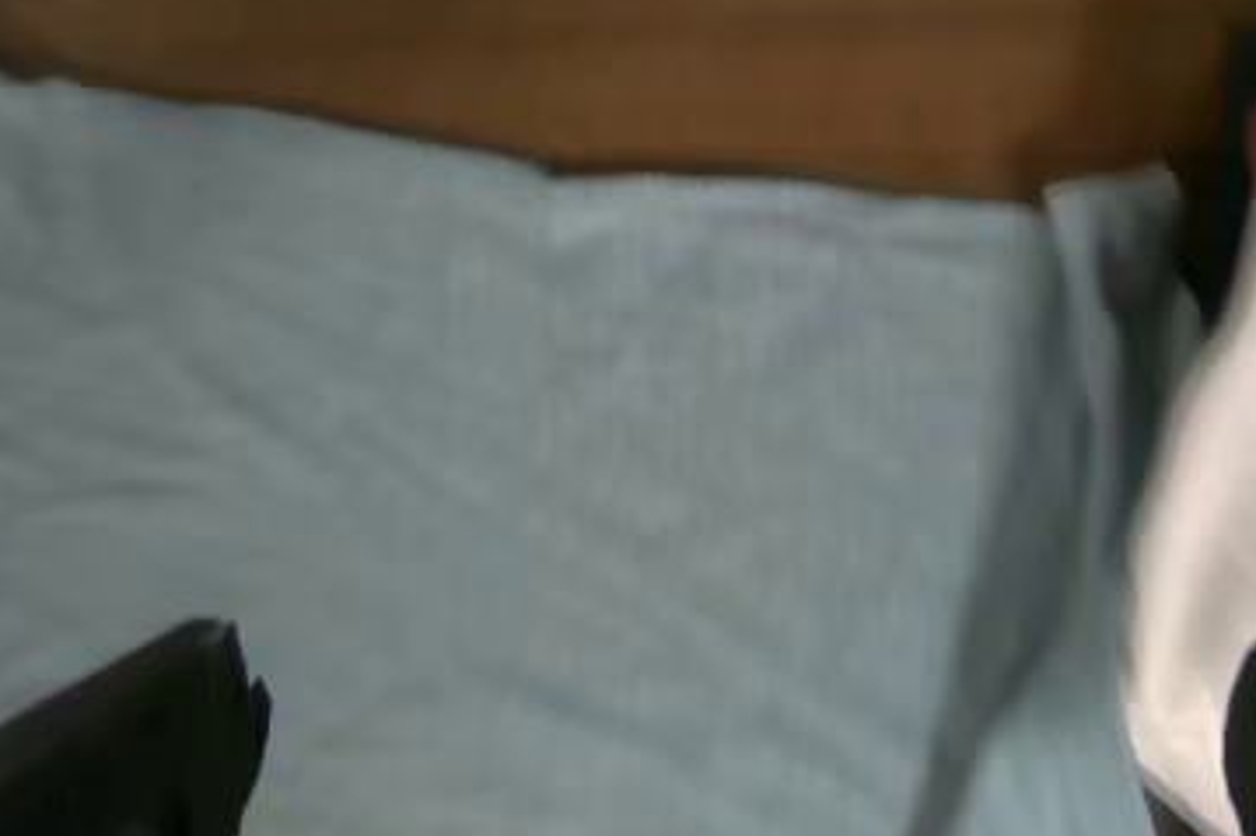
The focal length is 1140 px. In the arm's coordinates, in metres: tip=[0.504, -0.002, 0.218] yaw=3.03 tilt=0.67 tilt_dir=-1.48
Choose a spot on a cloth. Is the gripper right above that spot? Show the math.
Cloth: at (624, 463)
Spot straight below the gripper: (872, 573)
Gap right in the image ≈ -0.071 m
Gap up in the image ≈ 0.030 m
Image right, in the arm's axes = (cos(yaw), sin(yaw)) = (cos(3.03), sin(3.03)) = (-0.994, 0.111)
Image up, in the arm's axes = (-sin(yaw), cos(yaw)) = (-0.111, -0.994)
Move = gap right · image right + gap up · image up = -0.071 · (-0.994, 0.111) + 0.030 · (-0.111, -0.994) = (0.067, -0.038) m
Goal = tip + move = (0.504, -0.002) + (0.067, -0.038) = (0.571, -0.040) m
Distance to move = √(0.067² + (-0.038)²) = 0.077 m
Lined up (within 0.02 m)? 0.077 ≥ 0.02, so no
